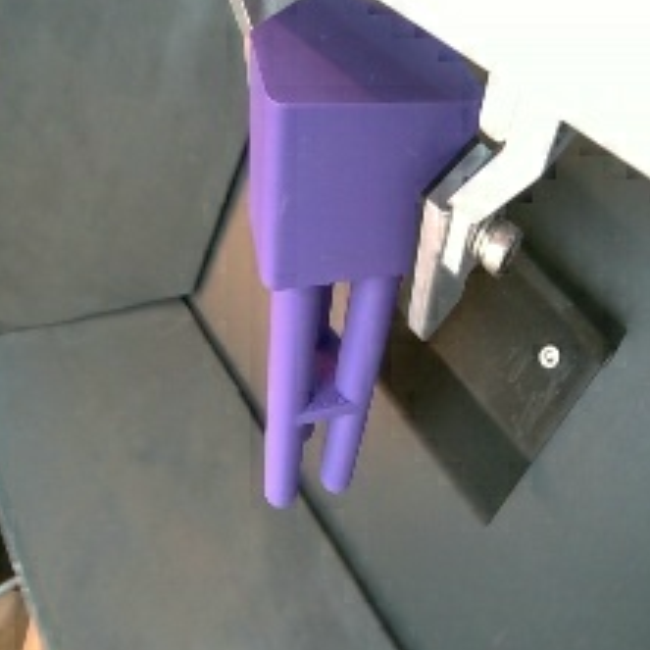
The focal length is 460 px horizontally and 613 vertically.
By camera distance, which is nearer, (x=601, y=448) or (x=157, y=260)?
(x=601, y=448)

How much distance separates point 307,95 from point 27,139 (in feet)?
1.282

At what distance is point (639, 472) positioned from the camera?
242 mm

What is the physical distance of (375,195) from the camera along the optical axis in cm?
11.8

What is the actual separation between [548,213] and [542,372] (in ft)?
0.227

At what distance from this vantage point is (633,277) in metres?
0.238

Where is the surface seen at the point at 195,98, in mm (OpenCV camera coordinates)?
(-107, -141, 380)

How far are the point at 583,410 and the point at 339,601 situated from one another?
202mm

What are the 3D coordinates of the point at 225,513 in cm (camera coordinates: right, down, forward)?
(-8.2, 11.6, 37.8)

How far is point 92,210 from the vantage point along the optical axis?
41.9 cm

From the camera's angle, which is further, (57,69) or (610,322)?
(57,69)

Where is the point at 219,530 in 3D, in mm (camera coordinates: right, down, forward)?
(-85, 125, 373)

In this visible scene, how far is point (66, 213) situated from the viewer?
42.0 cm

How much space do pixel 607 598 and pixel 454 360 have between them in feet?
0.432

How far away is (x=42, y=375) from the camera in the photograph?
1.458 feet

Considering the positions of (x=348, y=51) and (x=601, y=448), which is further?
(x=601, y=448)

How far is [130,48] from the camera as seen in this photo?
0.365 m

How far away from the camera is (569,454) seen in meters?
0.263

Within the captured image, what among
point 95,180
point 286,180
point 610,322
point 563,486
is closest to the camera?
point 286,180

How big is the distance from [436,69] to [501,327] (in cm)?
18.3

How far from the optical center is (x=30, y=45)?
365 mm

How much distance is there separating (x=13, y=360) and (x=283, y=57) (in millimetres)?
457

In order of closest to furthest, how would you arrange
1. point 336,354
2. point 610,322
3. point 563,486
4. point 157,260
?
point 336,354 < point 610,322 < point 563,486 < point 157,260
